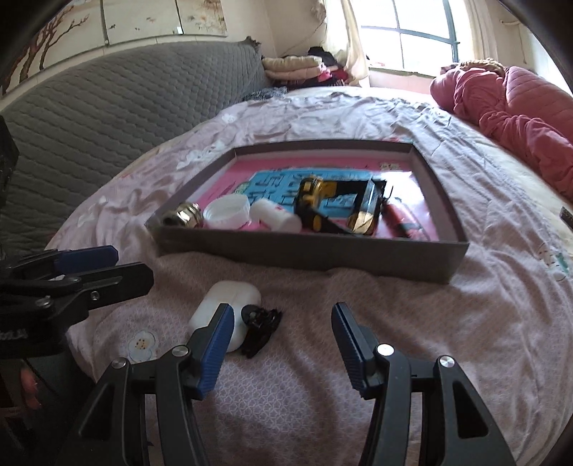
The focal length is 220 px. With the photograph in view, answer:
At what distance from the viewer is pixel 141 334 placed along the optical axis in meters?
0.147

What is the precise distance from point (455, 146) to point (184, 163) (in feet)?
2.005

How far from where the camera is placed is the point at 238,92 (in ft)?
3.802

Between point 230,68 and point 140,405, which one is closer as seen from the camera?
point 140,405

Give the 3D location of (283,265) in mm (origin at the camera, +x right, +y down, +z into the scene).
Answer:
(-1, 11, 178)

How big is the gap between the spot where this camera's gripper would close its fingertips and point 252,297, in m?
0.036

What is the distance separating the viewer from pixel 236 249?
0.596 feet

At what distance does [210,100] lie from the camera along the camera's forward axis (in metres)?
0.972

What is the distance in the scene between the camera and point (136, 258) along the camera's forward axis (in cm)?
21.3

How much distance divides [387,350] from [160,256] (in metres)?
0.203

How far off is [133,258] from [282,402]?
22.2 cm

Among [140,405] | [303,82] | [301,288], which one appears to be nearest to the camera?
[140,405]

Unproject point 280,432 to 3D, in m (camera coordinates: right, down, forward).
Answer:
(-0.002, 0.096, 0.087)

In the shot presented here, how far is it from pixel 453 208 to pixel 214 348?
0.196 m

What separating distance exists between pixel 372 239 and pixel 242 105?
103.4cm

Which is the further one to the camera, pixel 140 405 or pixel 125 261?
pixel 125 261

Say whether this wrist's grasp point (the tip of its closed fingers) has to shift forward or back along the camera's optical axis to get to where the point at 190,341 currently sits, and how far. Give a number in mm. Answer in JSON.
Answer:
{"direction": "back", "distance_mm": 47}

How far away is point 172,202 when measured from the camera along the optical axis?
0.820 feet

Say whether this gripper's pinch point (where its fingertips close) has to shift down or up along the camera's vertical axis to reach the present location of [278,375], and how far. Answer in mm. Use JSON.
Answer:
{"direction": "down", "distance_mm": 37}

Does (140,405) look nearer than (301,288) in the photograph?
Yes

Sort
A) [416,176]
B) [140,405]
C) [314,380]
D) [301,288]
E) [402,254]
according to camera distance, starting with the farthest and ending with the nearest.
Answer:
[416,176] → [301,288] → [402,254] → [314,380] → [140,405]

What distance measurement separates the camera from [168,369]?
0.201 feet

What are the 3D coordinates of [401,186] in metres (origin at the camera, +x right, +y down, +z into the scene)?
(0.140, -0.077, 0.228)

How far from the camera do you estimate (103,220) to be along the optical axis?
299 millimetres

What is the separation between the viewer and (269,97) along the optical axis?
1214 mm

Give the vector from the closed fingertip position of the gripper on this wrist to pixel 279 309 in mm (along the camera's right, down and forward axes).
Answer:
(-5, 5, 21)

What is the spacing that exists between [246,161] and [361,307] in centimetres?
31.9
